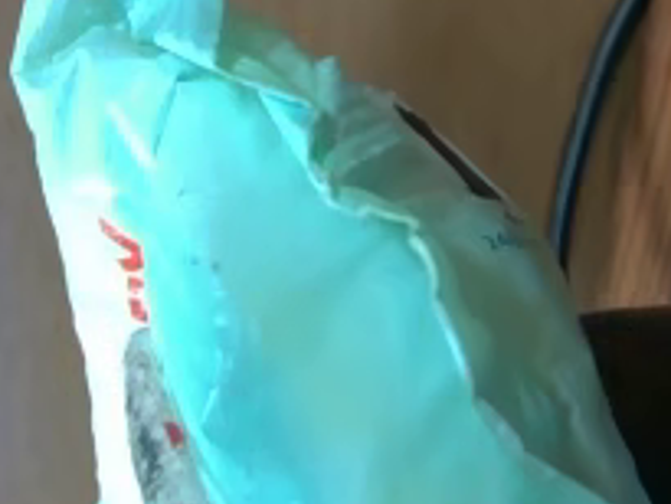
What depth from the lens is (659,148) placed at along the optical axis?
0.703 ft

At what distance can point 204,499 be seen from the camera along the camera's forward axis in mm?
87

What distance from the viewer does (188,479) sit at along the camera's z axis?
0.09 meters

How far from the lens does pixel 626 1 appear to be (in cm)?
20.7

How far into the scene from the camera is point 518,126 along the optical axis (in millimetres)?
209
